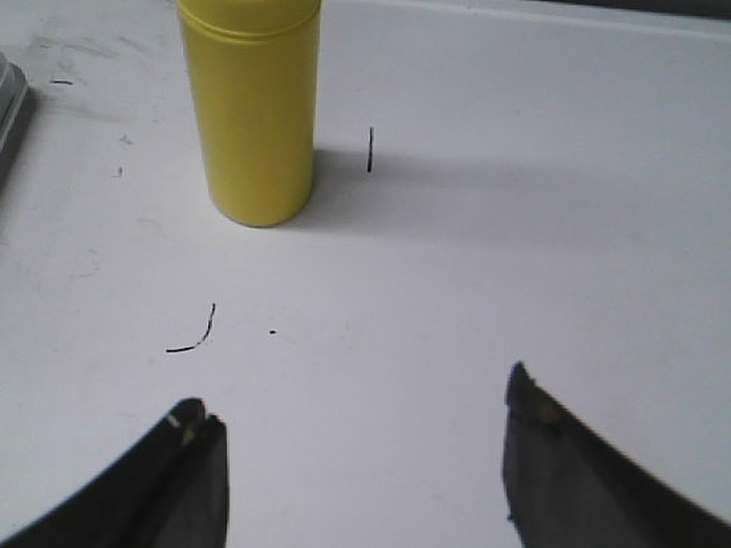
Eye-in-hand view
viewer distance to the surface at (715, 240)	42.5 centimeters
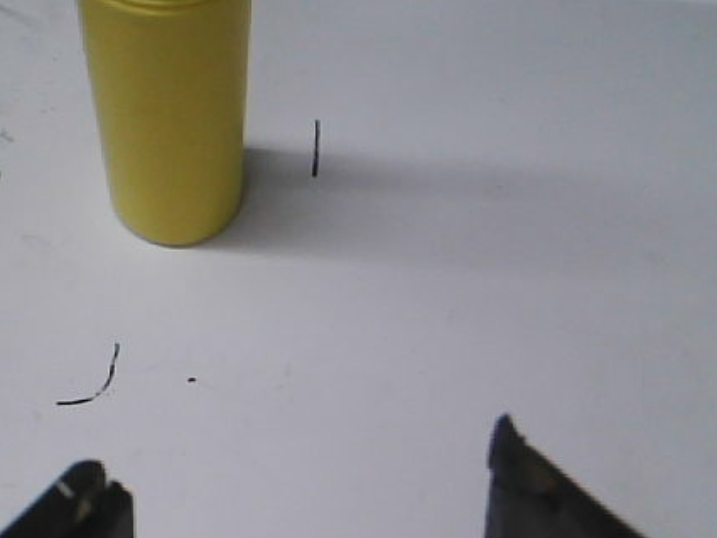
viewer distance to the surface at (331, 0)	49.7 centimeters
